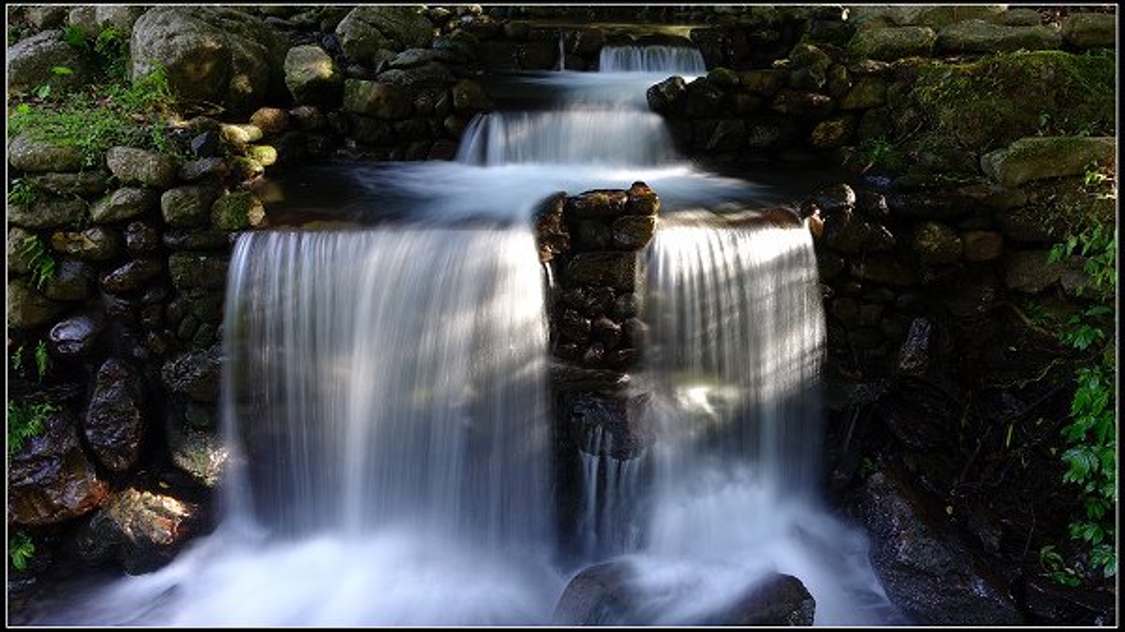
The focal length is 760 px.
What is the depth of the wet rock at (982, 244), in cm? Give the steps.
Edges: (962, 246), (1003, 246)
Physical span ≈ 27.9 cm
Span in pixels = 1003 - 962 = 41 px
Distance = focal length * physical span / span in pixels = 760 * 27.9 / 41 = 517.2 cm
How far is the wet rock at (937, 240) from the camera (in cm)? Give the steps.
Edges: (911, 243), (962, 243)
Physical span ≈ 35.2 cm
Span in pixels = 962 - 911 = 51 px
Distance = focal length * physical span / span in pixels = 760 * 35.2 / 51 = 524.5 cm
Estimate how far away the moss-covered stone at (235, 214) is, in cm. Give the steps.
Edges: (210, 211), (266, 211)
Physical span ≈ 36.4 cm
Span in pixels = 266 - 210 = 56 px
Distance = focal length * physical span / span in pixels = 760 * 36.4 / 56 = 494.0 cm
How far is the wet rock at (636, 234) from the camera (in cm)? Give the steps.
Edges: (612, 230), (655, 230)
Physical span ≈ 27.0 cm
Span in pixels = 655 - 612 = 43 px
Distance = focal length * physical span / span in pixels = 760 * 27.0 / 43 = 477.2 cm
